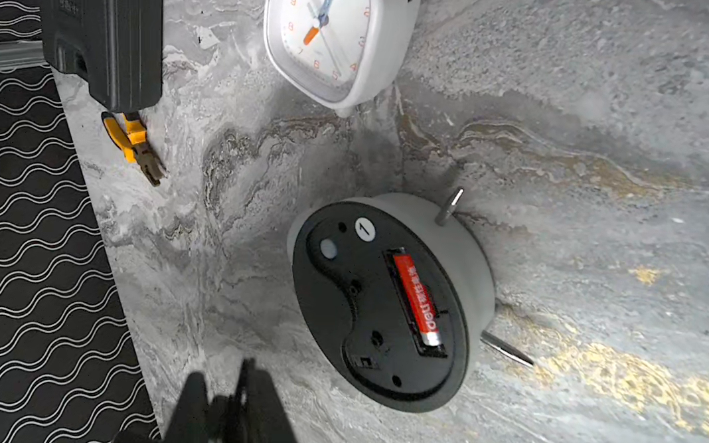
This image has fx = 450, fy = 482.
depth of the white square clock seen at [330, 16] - 10.2 in.
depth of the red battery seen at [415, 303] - 10.6 in.
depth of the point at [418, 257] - 10.0 in.
